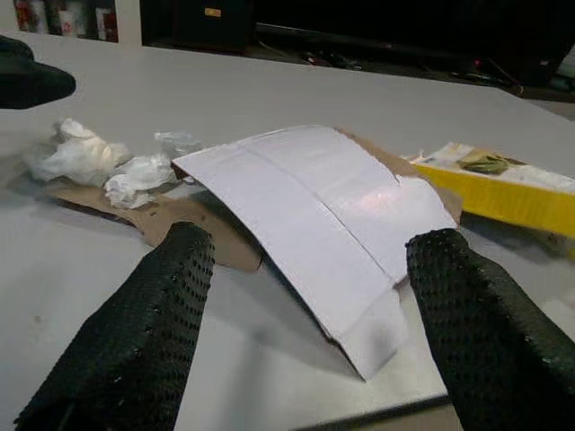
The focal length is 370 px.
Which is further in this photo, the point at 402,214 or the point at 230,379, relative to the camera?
the point at 402,214

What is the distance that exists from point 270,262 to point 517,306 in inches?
7.33

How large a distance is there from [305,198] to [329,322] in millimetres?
75

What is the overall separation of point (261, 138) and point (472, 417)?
0.24 metres

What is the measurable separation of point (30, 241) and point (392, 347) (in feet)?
0.73

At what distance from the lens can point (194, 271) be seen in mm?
84

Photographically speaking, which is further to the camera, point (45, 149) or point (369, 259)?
point (45, 149)

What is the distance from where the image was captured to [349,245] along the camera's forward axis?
0.672 feet

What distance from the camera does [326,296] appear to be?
0.18 meters

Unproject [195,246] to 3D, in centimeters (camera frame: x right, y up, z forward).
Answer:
(-2.2, -0.8, 8.7)

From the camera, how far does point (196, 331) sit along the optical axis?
0.08 m

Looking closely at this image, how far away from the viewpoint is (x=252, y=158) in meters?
0.25

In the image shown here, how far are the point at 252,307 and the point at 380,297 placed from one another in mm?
73

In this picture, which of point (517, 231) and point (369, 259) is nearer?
point (369, 259)

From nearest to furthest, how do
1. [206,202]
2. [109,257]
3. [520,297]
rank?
[520,297] → [109,257] → [206,202]

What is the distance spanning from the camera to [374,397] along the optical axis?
180 mm

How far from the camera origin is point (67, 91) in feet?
0.69

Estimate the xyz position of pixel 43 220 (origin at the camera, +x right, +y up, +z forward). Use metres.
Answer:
(-0.162, -0.006, 0.241)

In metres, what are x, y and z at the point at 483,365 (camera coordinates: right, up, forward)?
(0.037, -0.029, 0.068)

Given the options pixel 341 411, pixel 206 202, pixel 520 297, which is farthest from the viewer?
pixel 206 202

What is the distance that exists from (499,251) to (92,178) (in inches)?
13.16

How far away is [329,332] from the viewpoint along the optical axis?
0.18 m

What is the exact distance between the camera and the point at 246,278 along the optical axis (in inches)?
8.95
